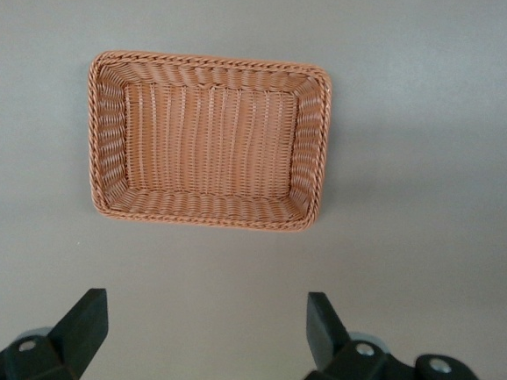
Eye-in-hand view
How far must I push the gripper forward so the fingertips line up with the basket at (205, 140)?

15.6 inches

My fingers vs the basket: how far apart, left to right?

1.1 inches left

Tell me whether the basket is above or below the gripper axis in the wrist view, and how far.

3.7 inches up

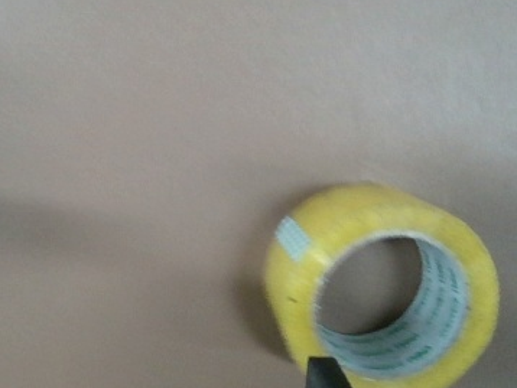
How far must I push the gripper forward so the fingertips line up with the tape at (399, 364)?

4.9 inches

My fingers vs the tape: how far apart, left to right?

5.0 inches right

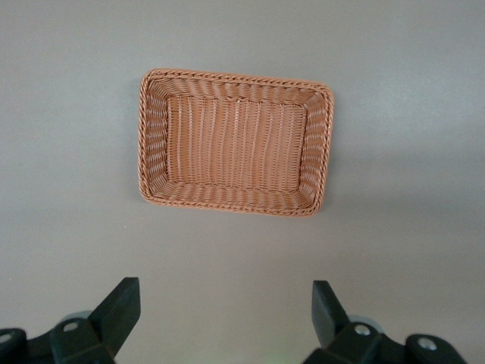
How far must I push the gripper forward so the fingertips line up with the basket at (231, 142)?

17.1 inches

